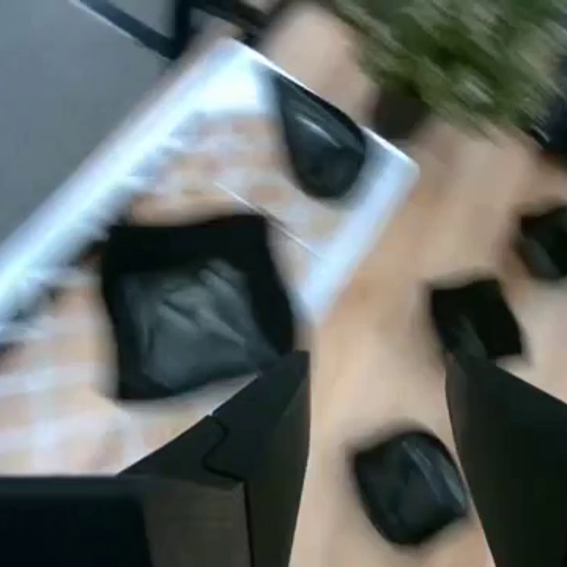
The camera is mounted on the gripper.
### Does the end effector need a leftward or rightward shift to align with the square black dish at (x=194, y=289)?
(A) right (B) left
B

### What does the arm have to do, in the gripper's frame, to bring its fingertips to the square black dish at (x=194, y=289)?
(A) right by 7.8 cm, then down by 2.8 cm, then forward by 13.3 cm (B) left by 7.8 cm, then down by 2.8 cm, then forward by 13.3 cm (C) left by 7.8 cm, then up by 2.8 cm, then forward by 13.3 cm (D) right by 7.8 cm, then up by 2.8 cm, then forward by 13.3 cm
B

